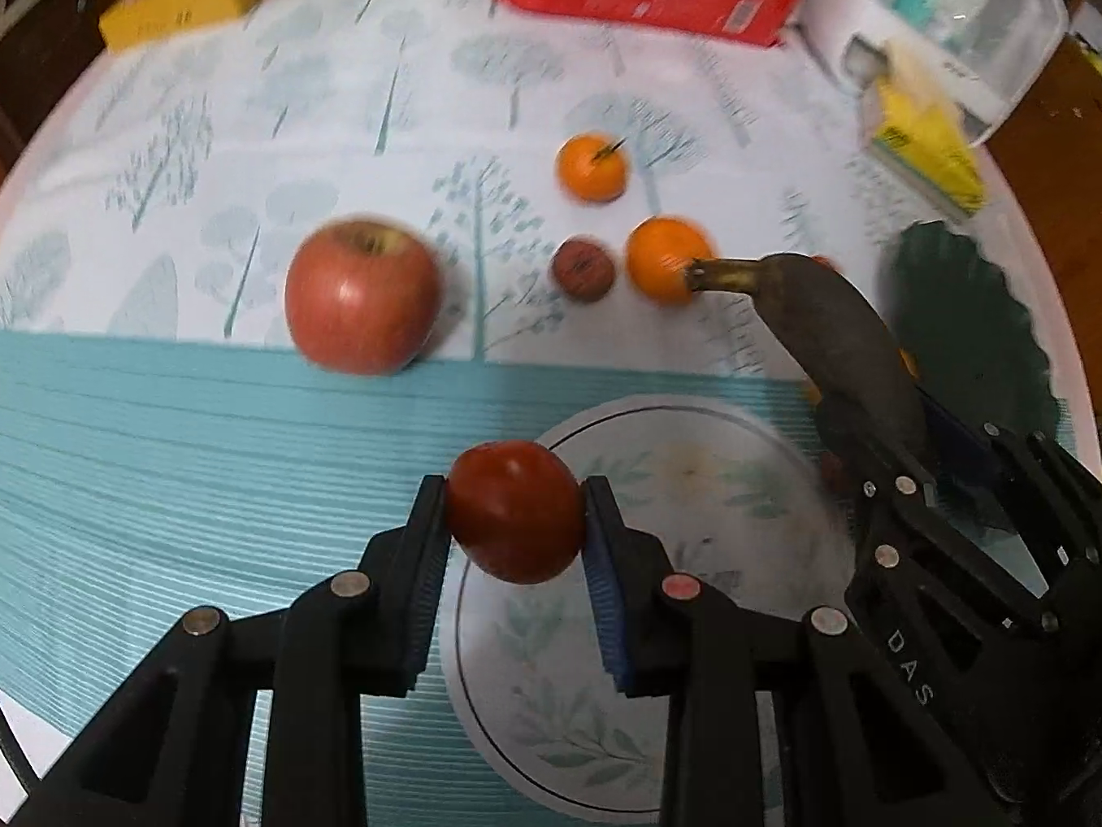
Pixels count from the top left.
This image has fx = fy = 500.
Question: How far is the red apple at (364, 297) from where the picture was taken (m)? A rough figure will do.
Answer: 0.18 m

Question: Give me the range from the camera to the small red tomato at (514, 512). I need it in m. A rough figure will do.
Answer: 0.10 m

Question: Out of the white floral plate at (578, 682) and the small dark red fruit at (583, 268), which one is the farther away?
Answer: The small dark red fruit

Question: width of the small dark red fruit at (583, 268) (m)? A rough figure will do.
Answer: 0.03 m

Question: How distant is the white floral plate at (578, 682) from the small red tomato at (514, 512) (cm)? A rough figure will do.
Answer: 13 cm

